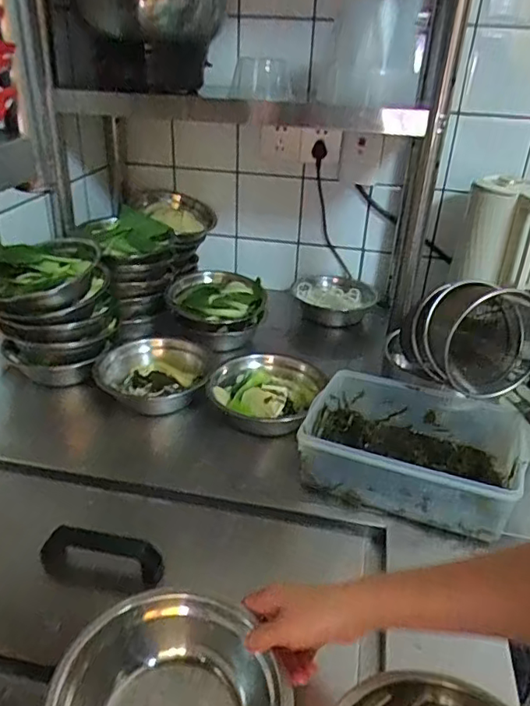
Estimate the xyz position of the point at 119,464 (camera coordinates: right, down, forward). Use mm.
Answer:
(-209, 160, 793)

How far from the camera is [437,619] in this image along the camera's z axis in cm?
42.3

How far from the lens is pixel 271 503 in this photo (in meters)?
0.72

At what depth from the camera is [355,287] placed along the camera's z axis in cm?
123.6

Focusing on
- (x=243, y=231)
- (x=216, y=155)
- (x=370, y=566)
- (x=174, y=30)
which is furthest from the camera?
(x=243, y=231)

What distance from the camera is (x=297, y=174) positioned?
3.944 feet

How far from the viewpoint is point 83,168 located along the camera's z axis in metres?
1.12

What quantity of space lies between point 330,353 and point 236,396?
34.5 centimetres

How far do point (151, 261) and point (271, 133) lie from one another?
1.179ft

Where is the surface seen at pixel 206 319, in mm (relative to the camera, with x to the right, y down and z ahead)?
(-106, -62, 1011)

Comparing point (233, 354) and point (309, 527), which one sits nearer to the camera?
point (309, 527)

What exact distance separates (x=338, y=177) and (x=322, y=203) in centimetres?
6.3

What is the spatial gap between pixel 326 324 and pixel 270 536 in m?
0.55

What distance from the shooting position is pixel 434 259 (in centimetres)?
119.8

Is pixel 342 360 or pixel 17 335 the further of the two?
pixel 342 360

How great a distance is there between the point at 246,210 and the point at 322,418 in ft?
2.13

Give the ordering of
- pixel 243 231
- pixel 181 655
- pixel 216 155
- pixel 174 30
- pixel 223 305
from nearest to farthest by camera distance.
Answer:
pixel 181 655 → pixel 174 30 → pixel 223 305 → pixel 216 155 → pixel 243 231

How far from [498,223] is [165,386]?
0.70 m

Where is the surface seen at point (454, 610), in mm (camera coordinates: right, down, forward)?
(142, 193, 414)

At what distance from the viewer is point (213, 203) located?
1.29 metres

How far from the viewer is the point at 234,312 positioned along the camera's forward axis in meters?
1.02

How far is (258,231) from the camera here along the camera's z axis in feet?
4.30

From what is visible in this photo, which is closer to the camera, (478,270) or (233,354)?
(233,354)
